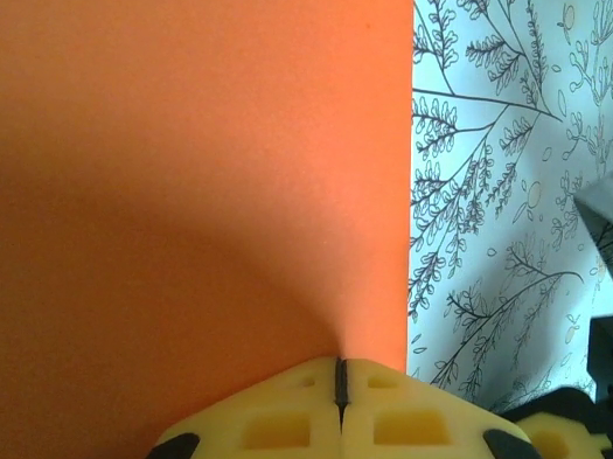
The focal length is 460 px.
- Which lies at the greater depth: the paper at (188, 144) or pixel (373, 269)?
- Pixel (373, 269)
